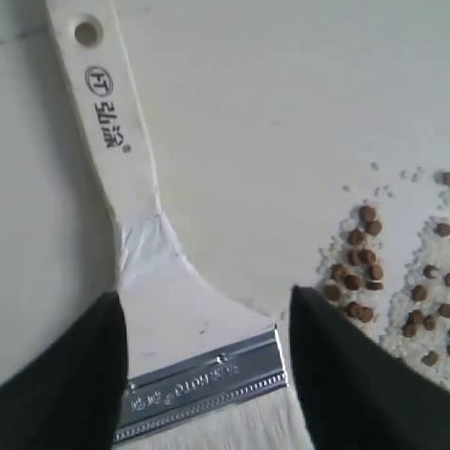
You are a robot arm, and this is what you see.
The handle would end up on which side, left or right, if the picture were turned through 360°?
=> left
Starting at the middle of the photo, does the path to the handle head towards or away from the left border?
=> towards
